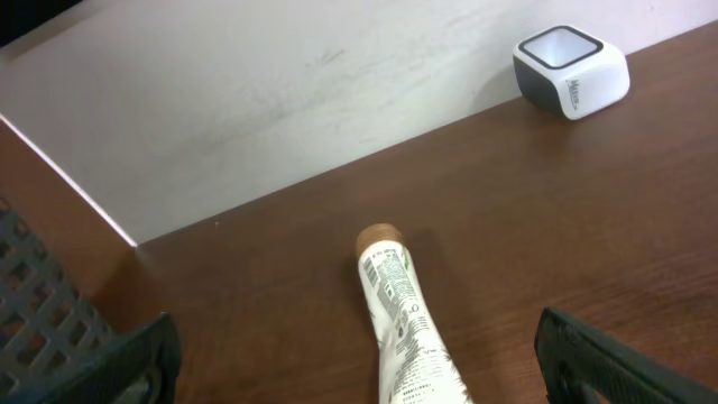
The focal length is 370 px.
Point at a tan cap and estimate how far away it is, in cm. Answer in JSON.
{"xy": [379, 231], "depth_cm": 33.2}
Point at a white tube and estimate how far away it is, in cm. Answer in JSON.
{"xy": [420, 377], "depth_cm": 21.5}
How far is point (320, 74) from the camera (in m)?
0.560
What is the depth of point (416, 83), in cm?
56.8
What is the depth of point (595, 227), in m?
0.306
